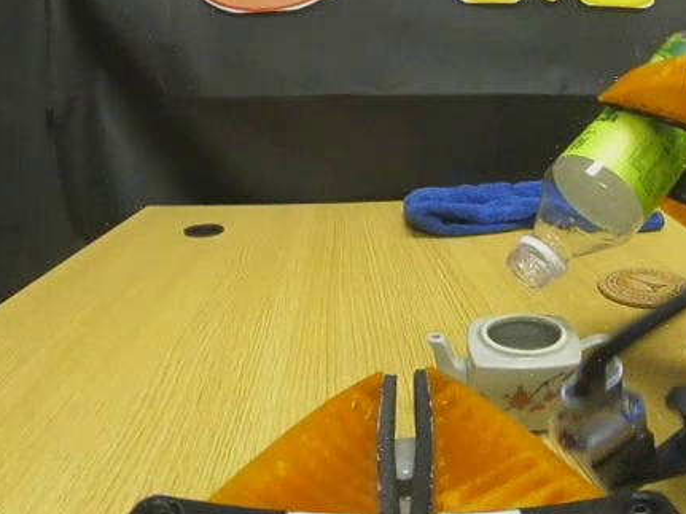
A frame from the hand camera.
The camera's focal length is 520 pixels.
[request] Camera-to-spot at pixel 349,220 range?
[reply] 68.4 centimetres
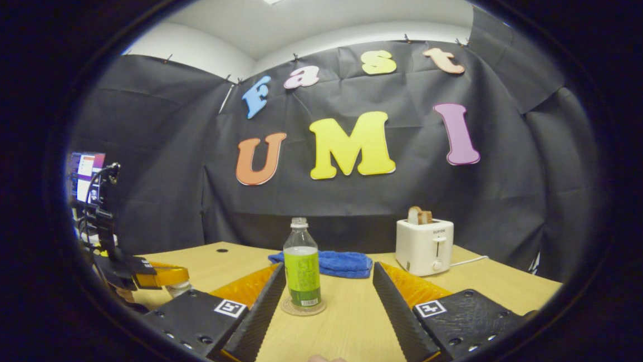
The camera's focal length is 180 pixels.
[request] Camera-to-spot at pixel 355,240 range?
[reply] 66.1 centimetres
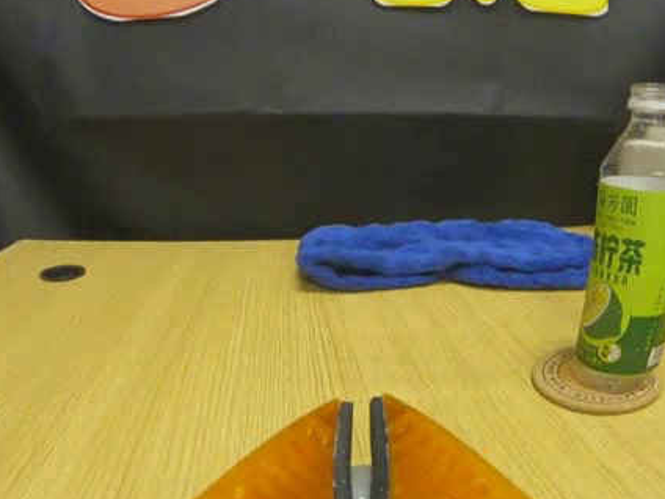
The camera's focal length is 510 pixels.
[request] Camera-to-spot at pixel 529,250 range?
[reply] 48.1 centimetres
